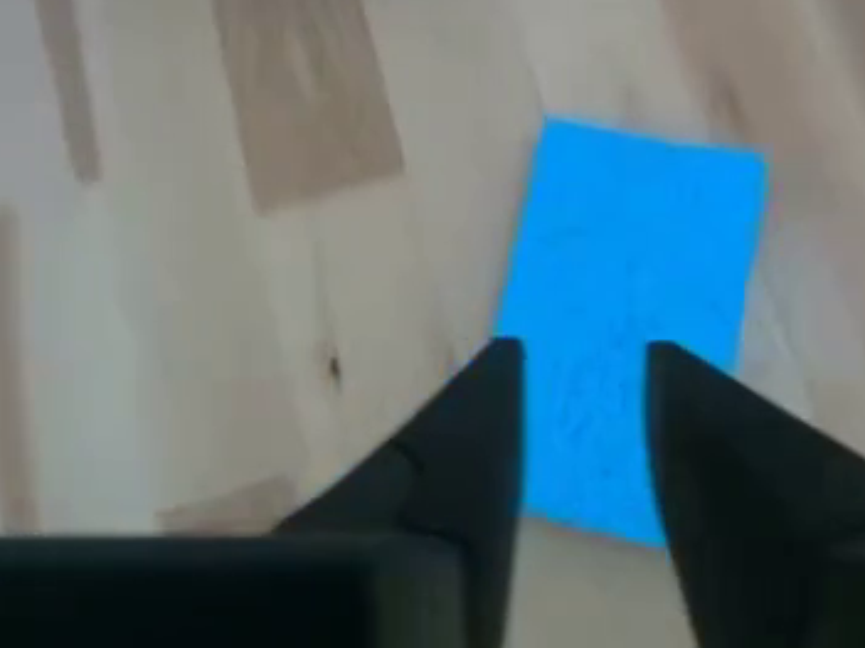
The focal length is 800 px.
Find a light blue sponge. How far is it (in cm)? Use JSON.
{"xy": [637, 245], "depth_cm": 21.6}
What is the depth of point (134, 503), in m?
0.22
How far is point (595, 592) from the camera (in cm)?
20.8
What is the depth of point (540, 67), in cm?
24.2
